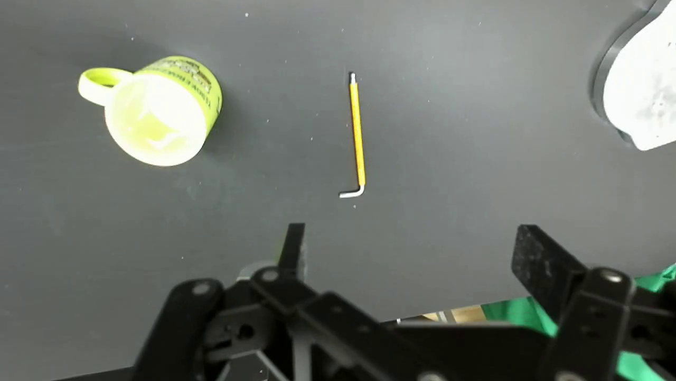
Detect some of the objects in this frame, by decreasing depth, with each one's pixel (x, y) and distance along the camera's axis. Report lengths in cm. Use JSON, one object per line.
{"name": "green cloth", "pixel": [525, 311], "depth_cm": 79.8}
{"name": "white and gray object", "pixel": [634, 89], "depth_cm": 46.1}
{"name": "yellow hex key", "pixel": [354, 99], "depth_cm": 45.3}
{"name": "yellow mug", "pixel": [162, 113], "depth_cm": 36.1}

